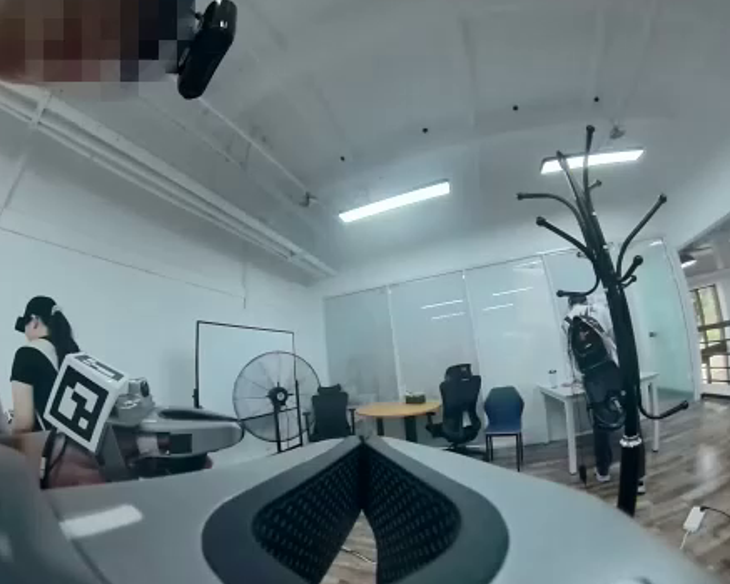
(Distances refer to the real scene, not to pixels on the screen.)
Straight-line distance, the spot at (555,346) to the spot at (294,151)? 3.91 m.
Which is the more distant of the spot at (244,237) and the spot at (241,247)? The spot at (241,247).
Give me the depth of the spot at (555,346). 2.57 m.
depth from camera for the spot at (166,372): 1.71 m.
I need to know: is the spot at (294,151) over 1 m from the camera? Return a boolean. True
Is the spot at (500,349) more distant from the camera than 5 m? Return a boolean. False
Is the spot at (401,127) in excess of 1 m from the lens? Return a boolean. True
